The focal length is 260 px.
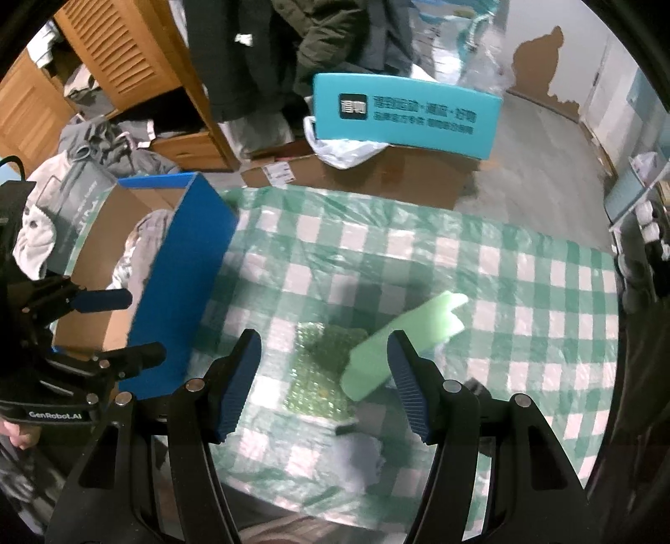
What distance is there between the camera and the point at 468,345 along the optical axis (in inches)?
10.16

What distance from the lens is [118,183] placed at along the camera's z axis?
1.040ft

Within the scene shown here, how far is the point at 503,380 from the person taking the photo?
23.2cm

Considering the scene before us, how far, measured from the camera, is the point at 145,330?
8.34 inches

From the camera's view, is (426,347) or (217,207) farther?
(217,207)

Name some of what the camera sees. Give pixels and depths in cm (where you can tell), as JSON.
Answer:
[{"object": "wooden cabinet", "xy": [125, 62]}, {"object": "green bubble-wrap sheet", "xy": [320, 368], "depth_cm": 27.3}, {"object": "teal sign", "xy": [406, 114], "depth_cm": 38.1}, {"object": "green checked cloth", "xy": [502, 272], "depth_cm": 27.0}, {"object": "rolled grey sock", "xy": [359, 460], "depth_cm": 19.5}, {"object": "blue cardboard box", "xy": [184, 268], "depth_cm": 26.2}]

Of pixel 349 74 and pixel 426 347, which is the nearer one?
pixel 426 347

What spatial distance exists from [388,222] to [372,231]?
0.02m

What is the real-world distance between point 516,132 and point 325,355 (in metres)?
1.26

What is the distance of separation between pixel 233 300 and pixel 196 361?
0.09m

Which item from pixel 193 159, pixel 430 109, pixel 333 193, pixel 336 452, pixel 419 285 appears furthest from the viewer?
pixel 193 159

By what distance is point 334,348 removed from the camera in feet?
0.91

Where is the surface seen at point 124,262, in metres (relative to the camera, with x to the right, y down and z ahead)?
(-0.331, -0.014, 0.334)

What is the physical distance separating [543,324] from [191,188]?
18.04 inches

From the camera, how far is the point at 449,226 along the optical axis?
11.52 inches

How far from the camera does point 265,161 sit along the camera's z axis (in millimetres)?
764

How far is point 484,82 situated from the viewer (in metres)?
0.31

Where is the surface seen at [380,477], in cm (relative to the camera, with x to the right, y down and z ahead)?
(6.0, 22.4, 20.9)
